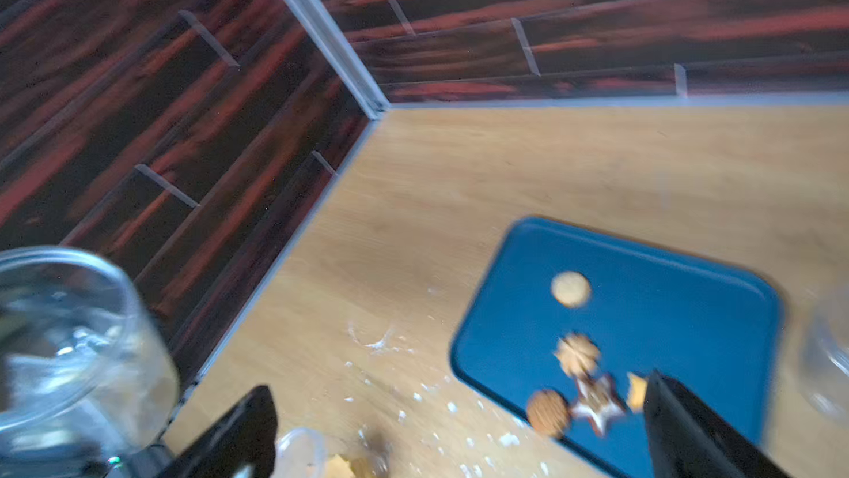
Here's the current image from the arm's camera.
Query: Operator check: the jar located at (34,320) left or right of TCP?
1: left
2: right
Result: 1
Query: Measured only along the gripper's pointing direction, how far away from the fingertips is the jar located at (34,320)?
1: 0.04 m
2: 0.05 m
3: 0.08 m
4: 0.13 m
Result: 3
